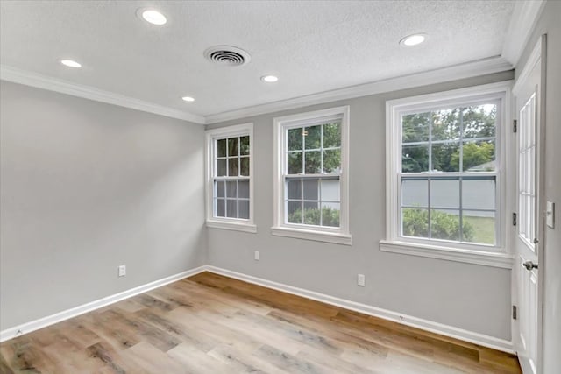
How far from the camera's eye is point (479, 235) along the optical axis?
2.46 metres

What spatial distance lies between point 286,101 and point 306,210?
4.60ft

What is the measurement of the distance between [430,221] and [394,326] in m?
1.09

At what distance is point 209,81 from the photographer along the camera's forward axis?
278cm

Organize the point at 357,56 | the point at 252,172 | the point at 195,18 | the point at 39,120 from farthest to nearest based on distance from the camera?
the point at 252,172 → the point at 39,120 → the point at 357,56 → the point at 195,18

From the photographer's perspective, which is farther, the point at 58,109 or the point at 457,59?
the point at 58,109

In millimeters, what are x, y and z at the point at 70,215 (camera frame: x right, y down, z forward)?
(-2224, 297, 2895)

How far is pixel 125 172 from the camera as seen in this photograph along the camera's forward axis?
3.36 m

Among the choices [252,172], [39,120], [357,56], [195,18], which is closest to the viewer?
[195,18]

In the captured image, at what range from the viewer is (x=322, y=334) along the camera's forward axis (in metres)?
2.54

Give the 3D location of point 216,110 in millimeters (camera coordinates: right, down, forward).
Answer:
(-913, -1095, 3924)

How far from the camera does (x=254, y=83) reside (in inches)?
112

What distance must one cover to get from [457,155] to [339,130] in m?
1.22

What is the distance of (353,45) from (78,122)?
2.90 meters

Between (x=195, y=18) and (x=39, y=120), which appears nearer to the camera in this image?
(x=195, y=18)

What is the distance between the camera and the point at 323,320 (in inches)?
110

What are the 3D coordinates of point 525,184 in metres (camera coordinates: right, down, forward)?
(1.76, -0.02, 1.96)

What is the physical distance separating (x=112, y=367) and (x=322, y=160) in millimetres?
2777

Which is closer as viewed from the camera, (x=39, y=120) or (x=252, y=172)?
(x=39, y=120)

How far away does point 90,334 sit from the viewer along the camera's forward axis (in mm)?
2555

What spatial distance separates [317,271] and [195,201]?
7.16 ft

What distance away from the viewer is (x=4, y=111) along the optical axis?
246cm

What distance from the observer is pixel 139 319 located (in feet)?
9.28
